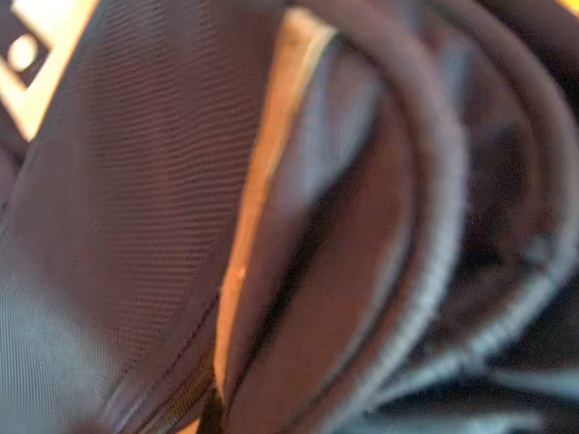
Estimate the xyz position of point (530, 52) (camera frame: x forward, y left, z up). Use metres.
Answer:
(0.068, -0.043, 0.028)

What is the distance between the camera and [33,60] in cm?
12.7

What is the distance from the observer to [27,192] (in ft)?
0.443

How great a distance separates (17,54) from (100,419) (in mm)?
152

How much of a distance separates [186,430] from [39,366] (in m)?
0.083

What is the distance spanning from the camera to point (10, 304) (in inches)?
5.40

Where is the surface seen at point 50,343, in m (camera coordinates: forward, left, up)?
(0.134, 0.109, -0.054)

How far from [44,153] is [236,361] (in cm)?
12.3

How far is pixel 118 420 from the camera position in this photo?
12.5 centimetres

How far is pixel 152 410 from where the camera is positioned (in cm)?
12.1

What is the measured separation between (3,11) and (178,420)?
17.3cm

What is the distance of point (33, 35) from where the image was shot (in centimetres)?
12.5

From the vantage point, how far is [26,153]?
0.446 ft

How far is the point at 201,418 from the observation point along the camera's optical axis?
80 mm

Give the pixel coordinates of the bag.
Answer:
(126, 164)
